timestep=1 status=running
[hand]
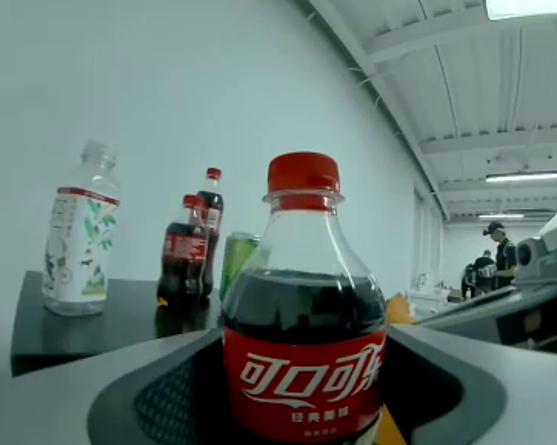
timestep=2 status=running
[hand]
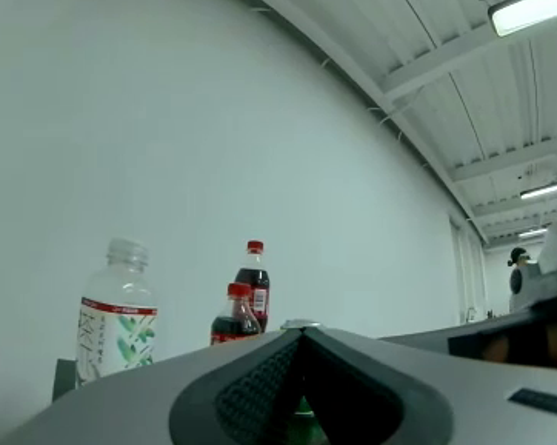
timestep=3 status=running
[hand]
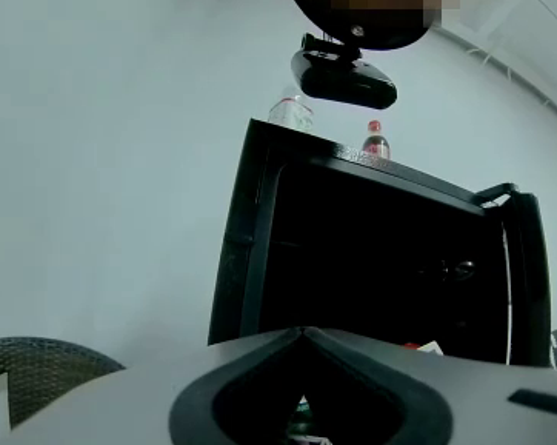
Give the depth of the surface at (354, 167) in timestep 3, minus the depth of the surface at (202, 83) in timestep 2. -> -61.9cm.
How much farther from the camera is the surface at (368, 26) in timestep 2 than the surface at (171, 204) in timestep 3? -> 48.8cm.
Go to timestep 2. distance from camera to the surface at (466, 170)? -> Around 244.5cm.
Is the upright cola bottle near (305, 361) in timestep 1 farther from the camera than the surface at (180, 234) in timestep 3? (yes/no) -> No.
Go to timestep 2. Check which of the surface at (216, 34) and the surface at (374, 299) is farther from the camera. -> The surface at (374, 299).
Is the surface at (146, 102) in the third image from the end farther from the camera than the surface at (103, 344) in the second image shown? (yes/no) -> Yes.
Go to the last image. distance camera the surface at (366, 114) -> Around 95.5cm.
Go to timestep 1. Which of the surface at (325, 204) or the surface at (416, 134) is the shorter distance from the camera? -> The surface at (325, 204).
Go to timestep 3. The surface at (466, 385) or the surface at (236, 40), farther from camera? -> The surface at (236, 40).
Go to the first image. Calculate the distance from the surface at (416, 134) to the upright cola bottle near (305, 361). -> Around 339.8cm.
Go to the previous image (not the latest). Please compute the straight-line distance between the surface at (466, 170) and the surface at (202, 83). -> Around 320.6cm.
